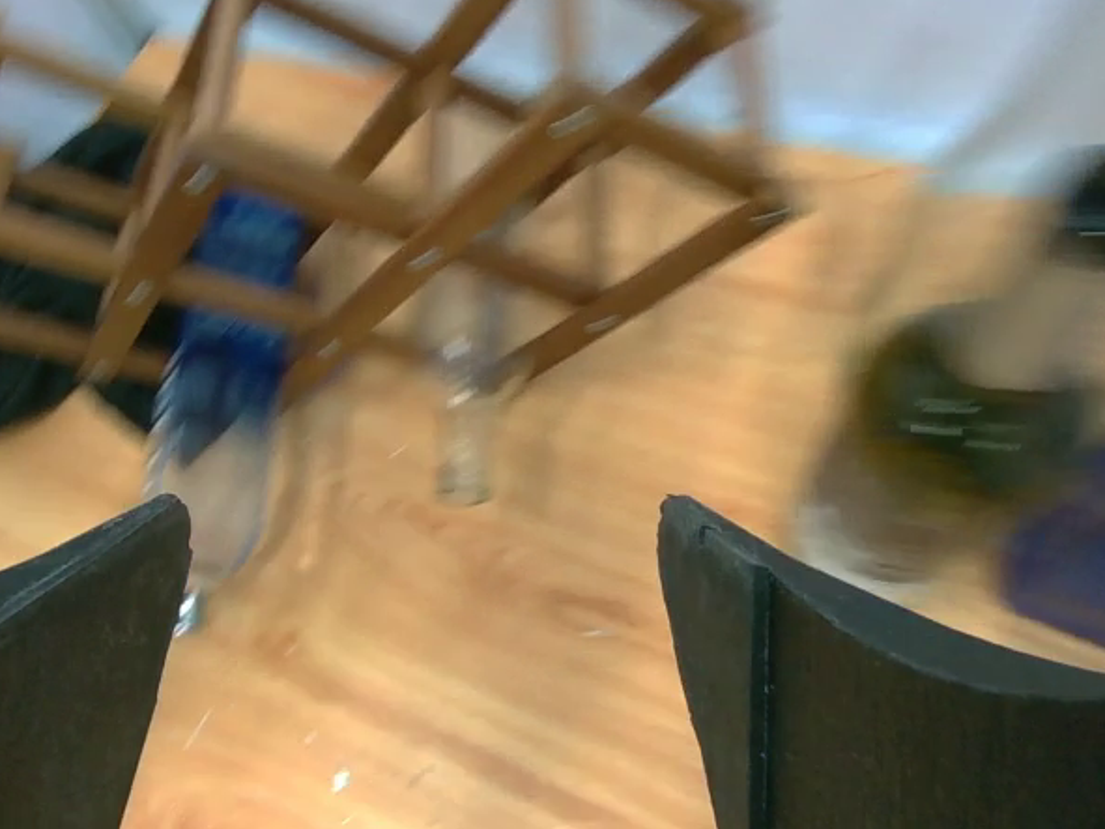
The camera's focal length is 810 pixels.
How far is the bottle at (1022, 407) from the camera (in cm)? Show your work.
True span ≈ 5.8 cm
Opposite edges: (933, 309), (1071, 460)
Apparent span = √((1071 - 933)² + (460 - 309)²) = 205 px
Distance from the camera = focal length × true span / apparent span = 810 × 5.8 / 205 = 22.9 cm
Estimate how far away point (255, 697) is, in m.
0.468
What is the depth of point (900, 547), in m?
0.298
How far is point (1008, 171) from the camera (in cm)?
49.6
